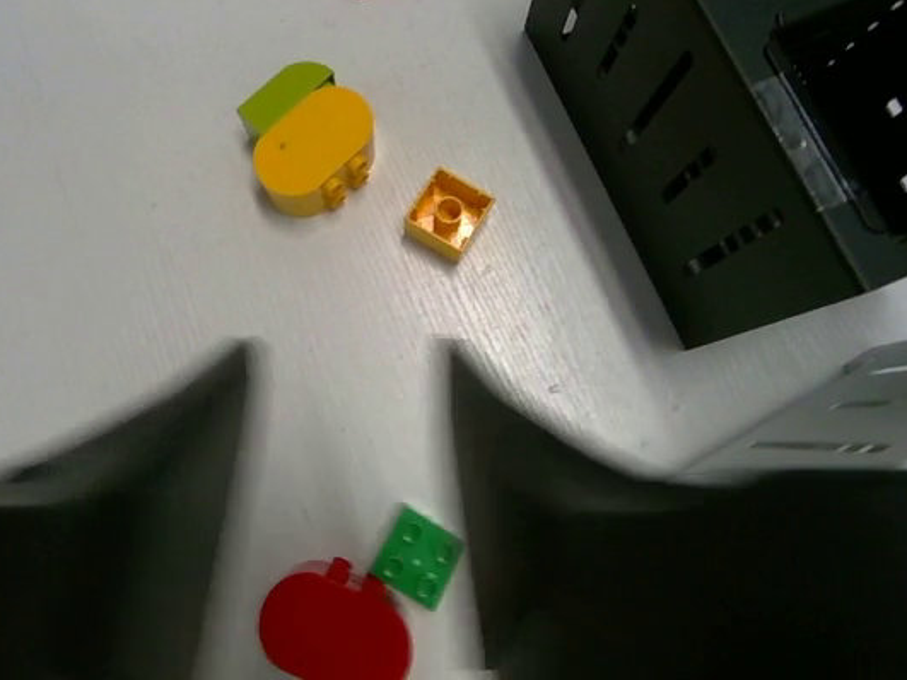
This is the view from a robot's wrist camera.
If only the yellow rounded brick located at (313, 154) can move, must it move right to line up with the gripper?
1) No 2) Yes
2) Yes
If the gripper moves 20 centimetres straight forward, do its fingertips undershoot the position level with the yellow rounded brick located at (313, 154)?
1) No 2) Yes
1) No
